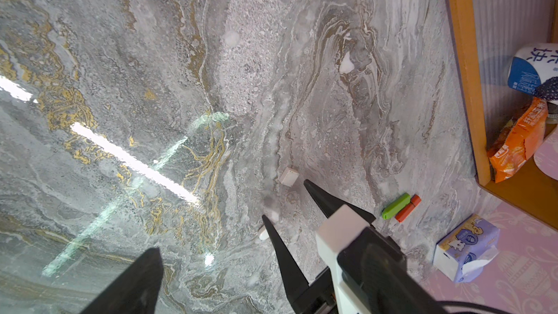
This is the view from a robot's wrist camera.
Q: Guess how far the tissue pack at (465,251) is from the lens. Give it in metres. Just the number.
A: 0.537
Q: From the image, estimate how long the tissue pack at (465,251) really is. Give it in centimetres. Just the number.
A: 15.8
